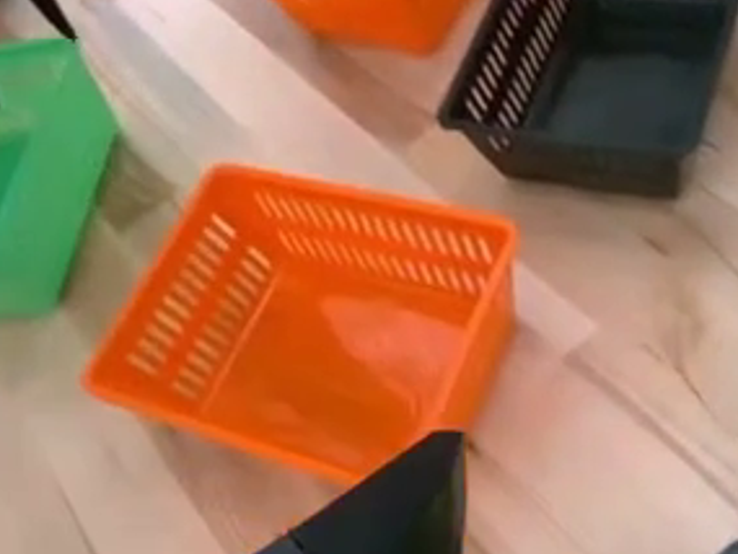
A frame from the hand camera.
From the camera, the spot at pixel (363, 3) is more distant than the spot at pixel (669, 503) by 6in.
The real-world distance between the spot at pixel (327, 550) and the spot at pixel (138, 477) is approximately 14in.
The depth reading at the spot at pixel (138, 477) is 16in.
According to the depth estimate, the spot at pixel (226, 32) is 22in from the camera.
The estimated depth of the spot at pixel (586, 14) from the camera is 17in.
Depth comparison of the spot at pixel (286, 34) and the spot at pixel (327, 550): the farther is the spot at pixel (286, 34).
